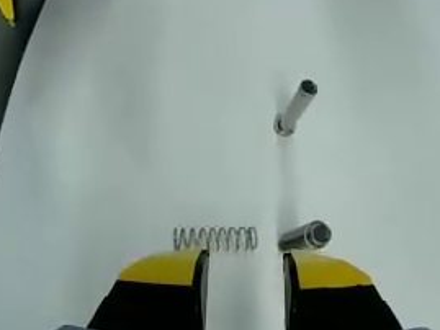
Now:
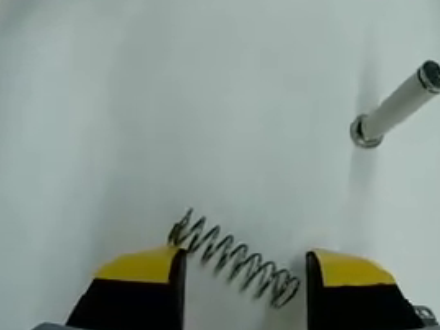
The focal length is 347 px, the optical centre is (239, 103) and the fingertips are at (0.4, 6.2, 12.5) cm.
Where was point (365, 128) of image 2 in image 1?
[283, 122]
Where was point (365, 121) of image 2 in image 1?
[282, 117]
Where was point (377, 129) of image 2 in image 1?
[289, 122]
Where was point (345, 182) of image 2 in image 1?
[275, 165]
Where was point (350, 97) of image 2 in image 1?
[271, 97]
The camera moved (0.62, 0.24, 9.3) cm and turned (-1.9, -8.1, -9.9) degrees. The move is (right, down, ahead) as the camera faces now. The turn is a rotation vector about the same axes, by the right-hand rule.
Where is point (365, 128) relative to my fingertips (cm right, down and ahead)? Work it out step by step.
Same point in image 1: (283, 122)
Lens distortion: too large to triangulate
Estimated depth ≈ 14.9 cm
Right of the camera ≈ 5.7 cm
Down from the camera ≈ 1.1 cm
Offset = (right, down, depth) − fingertips = (5.7, 1.1, 14.9) − (0.4, 6.2, 12.5) = (5.3, -5.1, 2.4) cm
Between the fingers? no
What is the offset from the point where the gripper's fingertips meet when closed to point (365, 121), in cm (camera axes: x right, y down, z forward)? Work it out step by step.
Same point in image 1: (282, 117)
Lens distortion: too large to triangulate
Estimated depth ≈ 14.9 cm
Right of the camera ≈ 5.7 cm
Down from the camera ≈ 0.8 cm
Offset = (right, down, depth) − fingertips = (5.7, 0.8, 14.9) − (0.4, 6.2, 12.5) = (5.3, -5.4, 2.4) cm
Between the fingers? no
